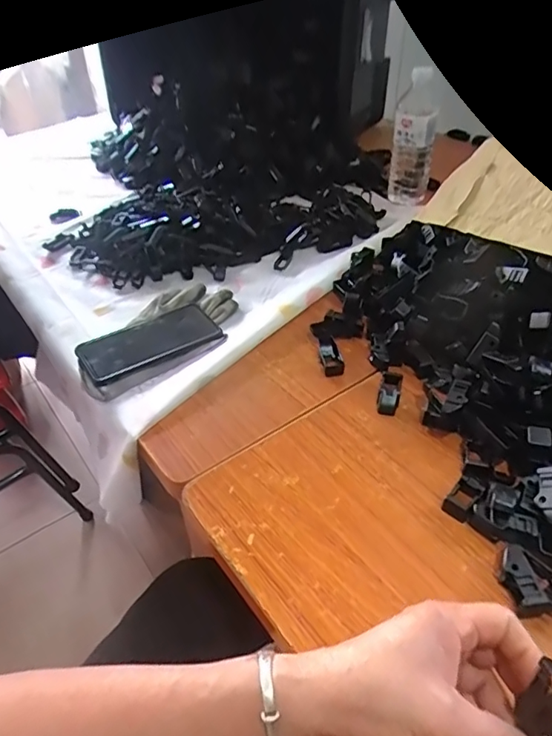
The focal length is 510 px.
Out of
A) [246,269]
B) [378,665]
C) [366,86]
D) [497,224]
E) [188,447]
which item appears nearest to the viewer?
[378,665]

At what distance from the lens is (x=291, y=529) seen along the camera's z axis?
0.434 metres

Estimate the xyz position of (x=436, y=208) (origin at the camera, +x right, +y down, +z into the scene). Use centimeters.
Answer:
(21.0, -20.9, 66.9)

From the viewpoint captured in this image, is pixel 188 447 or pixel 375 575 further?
pixel 188 447

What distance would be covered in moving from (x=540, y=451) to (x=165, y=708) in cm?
36.1

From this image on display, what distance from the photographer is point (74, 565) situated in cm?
105.8

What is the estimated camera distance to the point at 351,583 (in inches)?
15.71

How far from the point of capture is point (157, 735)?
0.263 m

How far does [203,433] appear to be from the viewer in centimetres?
51.4

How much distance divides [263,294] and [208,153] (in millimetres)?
422

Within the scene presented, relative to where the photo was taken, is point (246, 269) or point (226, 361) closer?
point (226, 361)

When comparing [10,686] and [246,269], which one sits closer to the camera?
[10,686]

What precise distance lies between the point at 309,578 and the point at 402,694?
0.477 feet

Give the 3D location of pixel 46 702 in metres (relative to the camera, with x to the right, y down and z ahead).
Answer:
(-0.120, 0.176, 0.268)

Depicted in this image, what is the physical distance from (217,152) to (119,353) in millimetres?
550

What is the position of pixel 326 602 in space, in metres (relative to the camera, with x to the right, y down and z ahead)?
(0.038, 0.178, 0.388)

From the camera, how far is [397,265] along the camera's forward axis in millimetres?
658

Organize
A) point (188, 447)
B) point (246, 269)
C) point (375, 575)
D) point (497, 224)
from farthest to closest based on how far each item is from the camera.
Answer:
point (246, 269), point (497, 224), point (188, 447), point (375, 575)

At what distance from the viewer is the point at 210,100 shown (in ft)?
3.310

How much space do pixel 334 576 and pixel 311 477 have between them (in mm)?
96

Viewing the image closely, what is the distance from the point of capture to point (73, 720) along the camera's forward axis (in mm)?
265

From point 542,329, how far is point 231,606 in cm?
43.4

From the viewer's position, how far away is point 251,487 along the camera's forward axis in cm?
46.3
